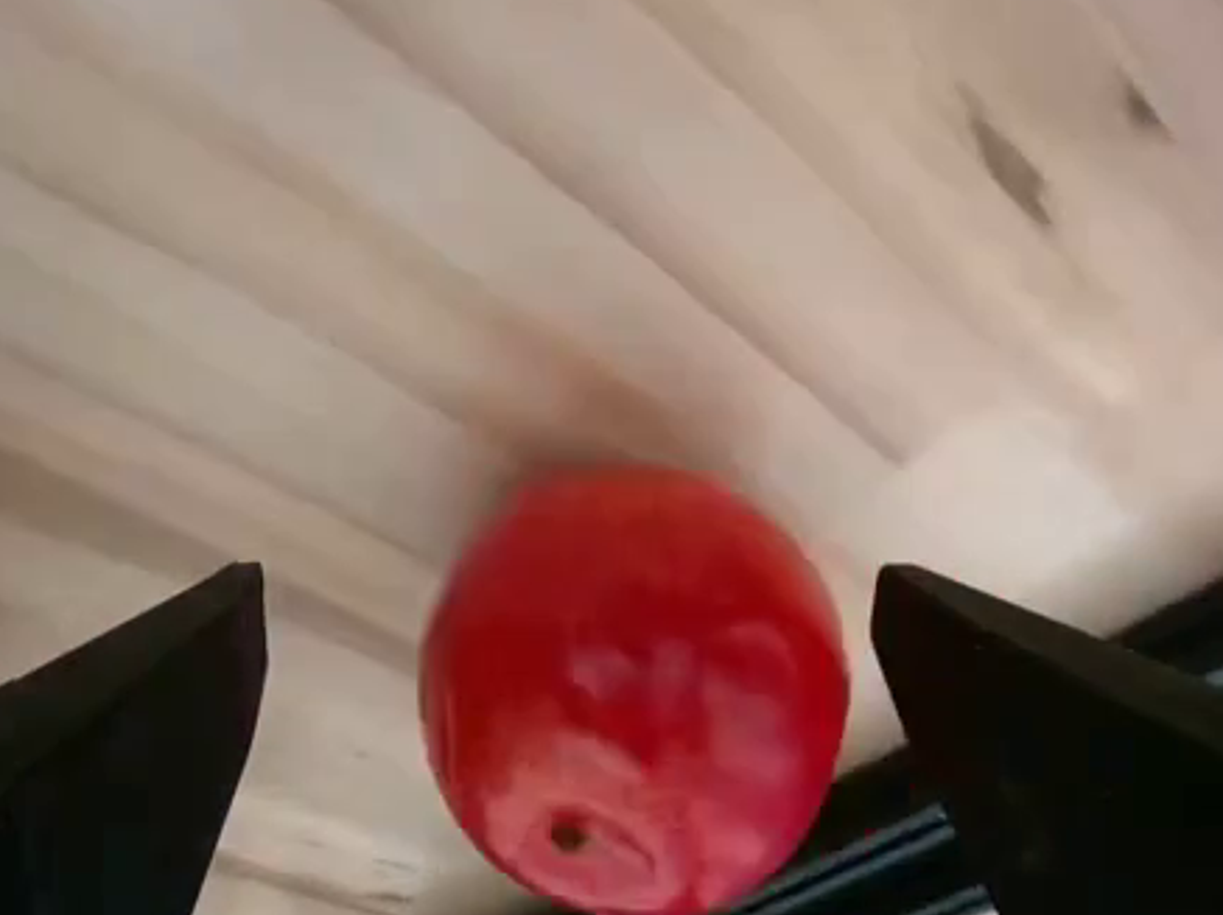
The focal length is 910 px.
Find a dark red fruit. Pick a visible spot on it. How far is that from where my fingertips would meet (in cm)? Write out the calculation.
Where the fingertips would meet: pixel (587, 598), depth ~ 10.9 cm
Dark red fruit: pixel (633, 670), depth ~ 14.2 cm
Forward = object depth - fingertip depth = 14.2 - 10.9 = 3.3 cm
Right of the fingertips ~ 1.0 cm
Down from the fingertips ~ 1.7 cm
Total distance = sqrt(forward**2 + right**2 + down**2) = sqrt(3.3**2 + 1.0**2 + 1.7**2) = 3.8 cm
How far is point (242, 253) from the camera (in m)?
0.165
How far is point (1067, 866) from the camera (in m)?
0.078
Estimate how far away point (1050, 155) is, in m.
0.154
